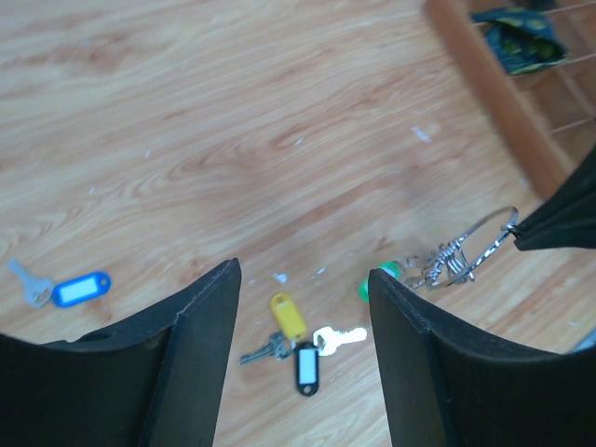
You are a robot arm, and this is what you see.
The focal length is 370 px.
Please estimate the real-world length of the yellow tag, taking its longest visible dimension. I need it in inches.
1.9
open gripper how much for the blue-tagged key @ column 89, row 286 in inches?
0.9
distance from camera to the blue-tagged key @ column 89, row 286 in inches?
12.9
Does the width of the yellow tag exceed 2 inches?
no
